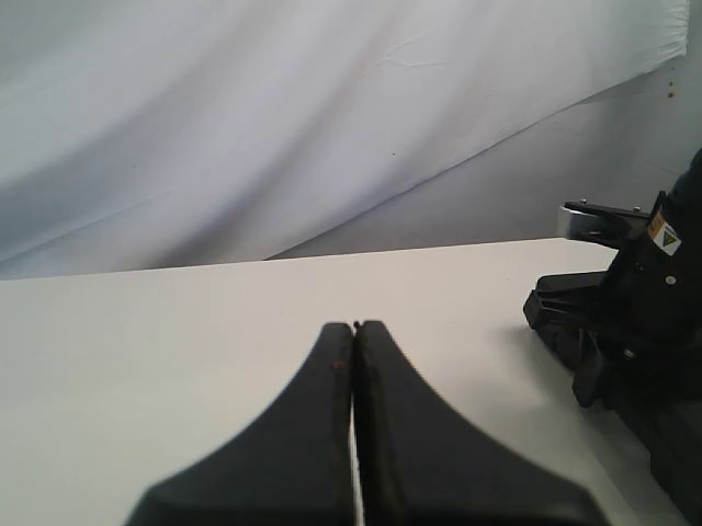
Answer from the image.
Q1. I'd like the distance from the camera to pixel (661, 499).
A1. Seen from the camera, pixel (661, 499) lies at a depth of 343 millimetres.

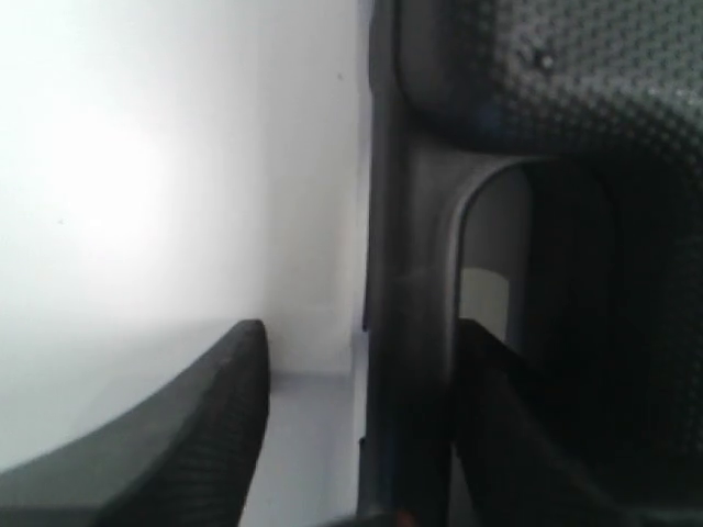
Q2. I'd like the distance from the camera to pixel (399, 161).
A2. Seen from the camera, pixel (399, 161) lies at a depth of 86 millimetres.

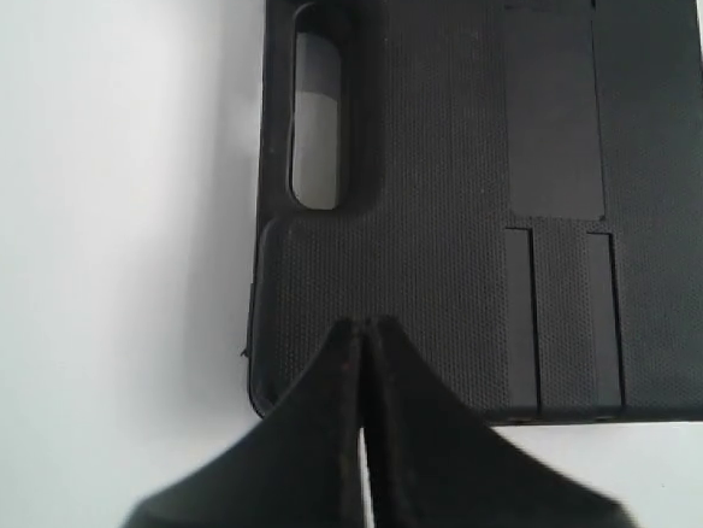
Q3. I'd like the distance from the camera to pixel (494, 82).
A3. Seen from the camera, pixel (494, 82) lies at a depth of 262 millimetres.

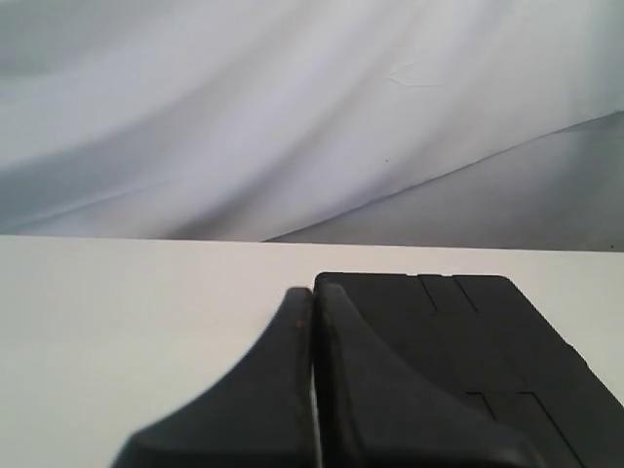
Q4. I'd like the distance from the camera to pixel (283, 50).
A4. Seen from the camera, pixel (283, 50) lies at a depth of 838 millimetres.

